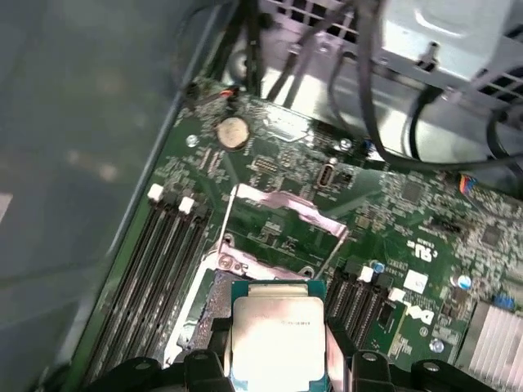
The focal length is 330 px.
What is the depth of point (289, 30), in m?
0.238
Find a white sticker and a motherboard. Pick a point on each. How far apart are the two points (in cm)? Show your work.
White sticker: at (417, 281), depth ≈ 20.7 cm
Motherboard: at (260, 191), depth ≈ 21.1 cm
Offset in the image plane ≈ 11.6 cm
Depth offset = 21.1 - 20.7 = 0.4 cm
Total distance = √(offset in the image plane² + depth offset²) = √(11.6² + 0.4²) = 11.6 cm
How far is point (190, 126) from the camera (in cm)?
21.6
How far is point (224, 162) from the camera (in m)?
0.214
